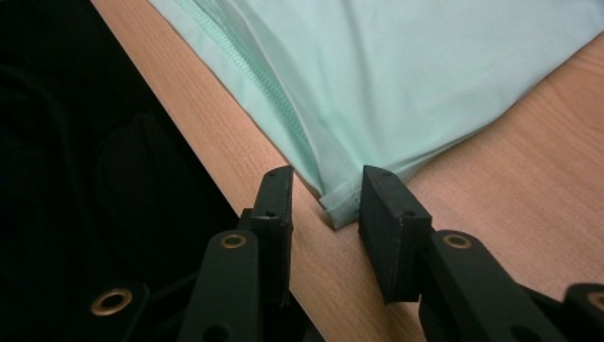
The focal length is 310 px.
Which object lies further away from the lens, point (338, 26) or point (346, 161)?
point (338, 26)
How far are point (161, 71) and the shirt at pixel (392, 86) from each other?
11.6 centimeters
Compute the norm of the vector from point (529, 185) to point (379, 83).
7.1 centimeters
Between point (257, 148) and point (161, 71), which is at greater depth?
point (161, 71)
